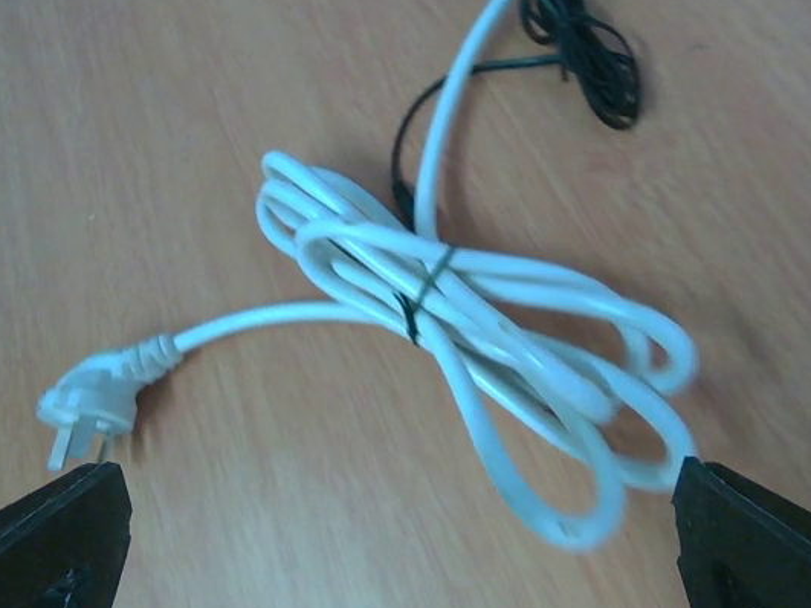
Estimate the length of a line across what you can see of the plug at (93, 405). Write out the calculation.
True size: about 5.7 cm
Edge pixels: (52, 449), (160, 335)
Size in the image = sqrt((160 - 52)^2 + (449 - 335)^2) = 157 px
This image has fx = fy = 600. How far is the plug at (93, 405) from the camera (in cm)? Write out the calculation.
Depth = focal length * true size / size in the image = 600 * 5.7 / 157 = 21.8 cm
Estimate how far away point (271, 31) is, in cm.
28.7
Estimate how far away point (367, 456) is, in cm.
21.0
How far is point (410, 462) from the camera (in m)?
0.205
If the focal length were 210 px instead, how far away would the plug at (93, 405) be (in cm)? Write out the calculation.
Depth = focal length * true size / size in the image = 210 * 5.7 / 157 = 7.6 cm
